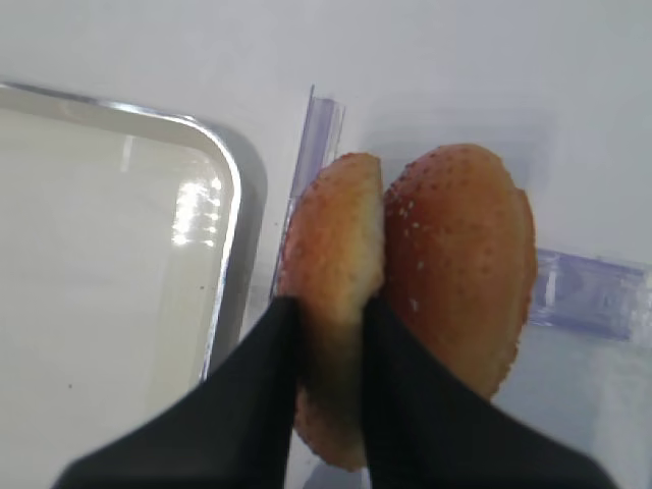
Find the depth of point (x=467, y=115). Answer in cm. about 22.0 cm
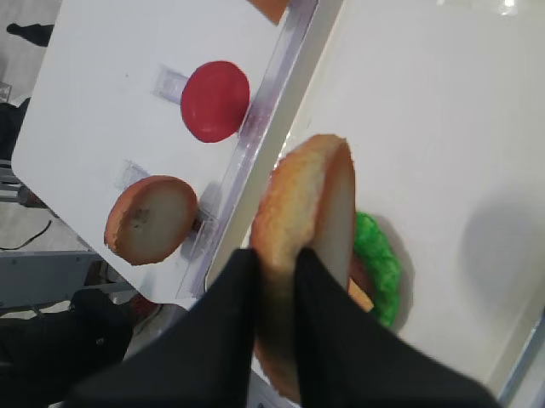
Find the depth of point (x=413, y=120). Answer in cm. about 34.3 cm
